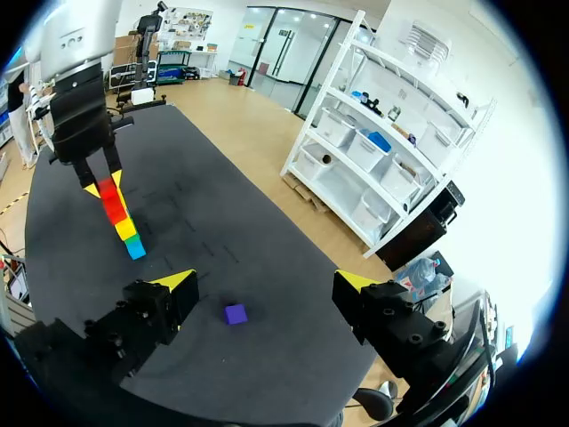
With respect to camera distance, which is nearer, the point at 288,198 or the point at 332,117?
the point at 332,117

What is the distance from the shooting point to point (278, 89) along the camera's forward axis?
309.4 centimetres

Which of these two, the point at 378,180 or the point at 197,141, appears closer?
the point at 197,141

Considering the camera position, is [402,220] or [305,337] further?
[402,220]

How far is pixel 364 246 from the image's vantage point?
1.561 metres

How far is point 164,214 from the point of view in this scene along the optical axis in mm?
361

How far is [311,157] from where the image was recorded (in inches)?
58.98

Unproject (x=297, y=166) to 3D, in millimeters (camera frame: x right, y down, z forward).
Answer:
(229, -370, 1683)

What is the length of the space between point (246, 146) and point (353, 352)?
76.73 inches

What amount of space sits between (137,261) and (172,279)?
11.18 inches

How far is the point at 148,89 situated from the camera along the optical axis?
1484 millimetres

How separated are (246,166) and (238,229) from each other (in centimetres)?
137.6

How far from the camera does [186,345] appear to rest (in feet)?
0.717

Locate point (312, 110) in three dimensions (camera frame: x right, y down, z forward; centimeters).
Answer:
(31.8, -76.4, 132.6)

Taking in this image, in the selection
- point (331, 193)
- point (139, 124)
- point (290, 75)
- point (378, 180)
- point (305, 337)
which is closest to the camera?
point (305, 337)

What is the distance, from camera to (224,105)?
2.427 metres

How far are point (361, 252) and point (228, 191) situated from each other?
1435mm

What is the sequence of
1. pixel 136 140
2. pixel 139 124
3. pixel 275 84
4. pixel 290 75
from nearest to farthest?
1. pixel 136 140
2. pixel 139 124
3. pixel 290 75
4. pixel 275 84

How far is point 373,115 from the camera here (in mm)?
1056

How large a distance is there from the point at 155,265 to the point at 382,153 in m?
1.342

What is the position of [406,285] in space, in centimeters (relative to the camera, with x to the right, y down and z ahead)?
(119.7, 69.4, 125.2)

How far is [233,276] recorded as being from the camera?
1.095ft

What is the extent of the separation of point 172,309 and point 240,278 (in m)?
0.281
